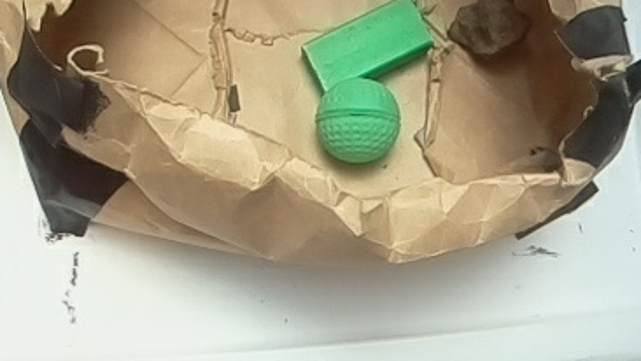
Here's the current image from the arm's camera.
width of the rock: 1.2 inches
